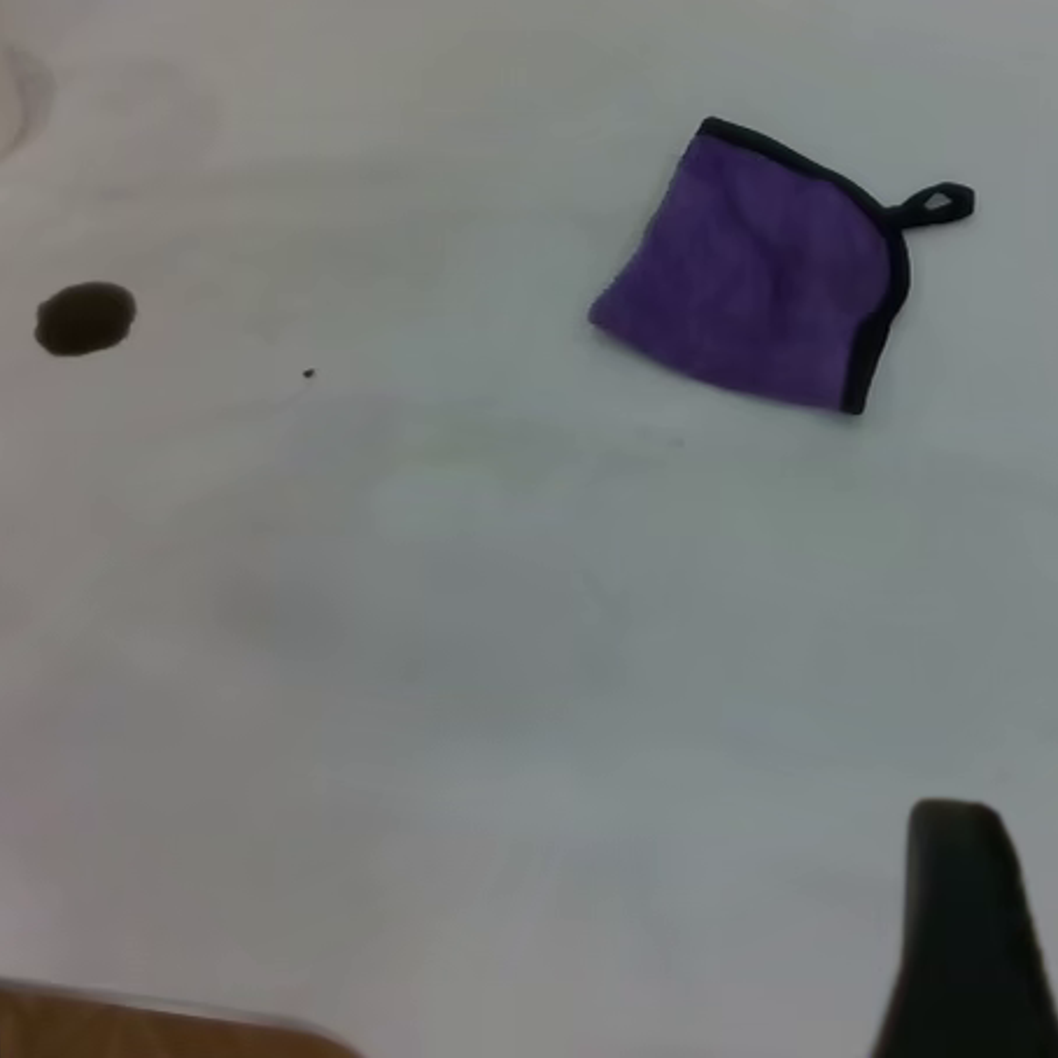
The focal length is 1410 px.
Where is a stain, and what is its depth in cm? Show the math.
Location: (87, 318)
Endpoints: (38, 319), (133, 319)
Span in pixels = 133 - 38 = 95 px
Physical span ≈ 3.9 cm
Depth = focal length × physical span / span in pixels = 1410 × 3.9 / 95 = 57.9 cm
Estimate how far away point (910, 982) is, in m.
0.096
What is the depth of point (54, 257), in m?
0.607
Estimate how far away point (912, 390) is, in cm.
57.7
